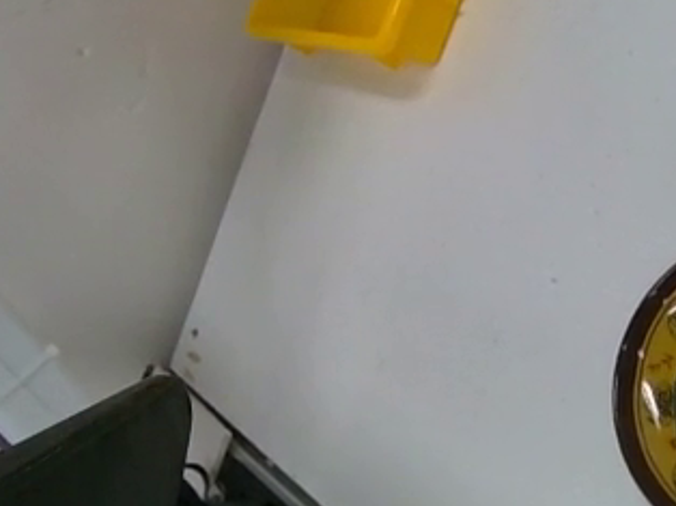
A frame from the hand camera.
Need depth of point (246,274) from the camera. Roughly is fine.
approximately 0.82 meters
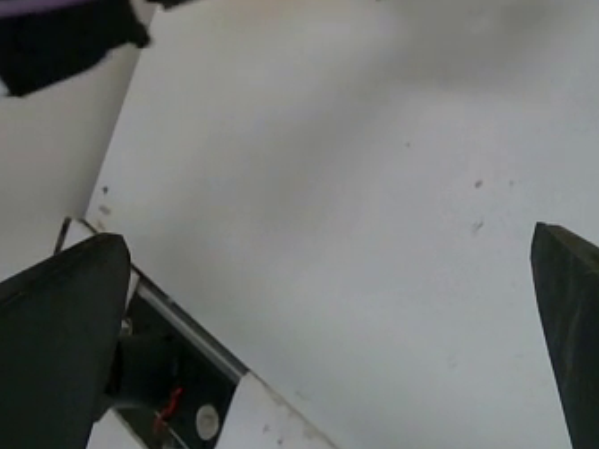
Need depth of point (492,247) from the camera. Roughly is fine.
approximately 0.43 meters
